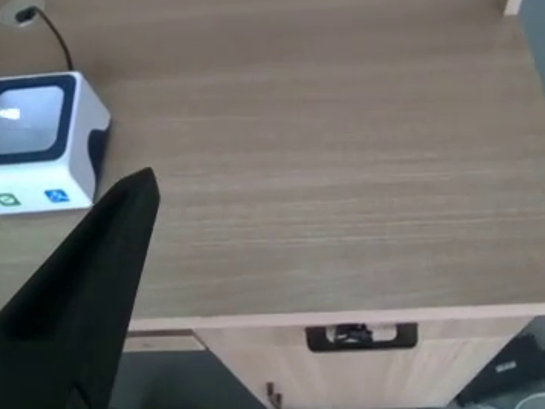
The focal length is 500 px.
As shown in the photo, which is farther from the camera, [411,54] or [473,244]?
[411,54]

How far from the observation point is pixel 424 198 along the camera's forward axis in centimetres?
44.3

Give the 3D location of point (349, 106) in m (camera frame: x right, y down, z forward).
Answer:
(0.080, -0.100, 0.505)

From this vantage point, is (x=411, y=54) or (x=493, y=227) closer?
(x=493, y=227)

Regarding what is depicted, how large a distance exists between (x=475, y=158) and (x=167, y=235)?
0.293 m

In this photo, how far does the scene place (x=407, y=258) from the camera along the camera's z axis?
0.415 m

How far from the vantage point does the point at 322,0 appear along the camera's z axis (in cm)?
59.4

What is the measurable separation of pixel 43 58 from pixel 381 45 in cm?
38.2

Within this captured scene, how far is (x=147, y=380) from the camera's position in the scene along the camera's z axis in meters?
1.063

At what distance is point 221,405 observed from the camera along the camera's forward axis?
1.020 metres

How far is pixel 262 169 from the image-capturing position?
0.475 metres

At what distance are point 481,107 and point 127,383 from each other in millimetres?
904

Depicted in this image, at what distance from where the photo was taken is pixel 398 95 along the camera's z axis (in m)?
0.507

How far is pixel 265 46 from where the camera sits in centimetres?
56.0

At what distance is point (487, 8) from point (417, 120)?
0.188 metres

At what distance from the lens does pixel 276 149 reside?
19.14 inches

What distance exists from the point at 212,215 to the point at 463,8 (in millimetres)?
378

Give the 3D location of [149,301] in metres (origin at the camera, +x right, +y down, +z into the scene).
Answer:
(-0.100, 0.080, 0.420)

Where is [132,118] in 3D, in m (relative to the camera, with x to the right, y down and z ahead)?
(-0.141, -0.088, 0.522)

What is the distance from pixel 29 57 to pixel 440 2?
48.0 cm
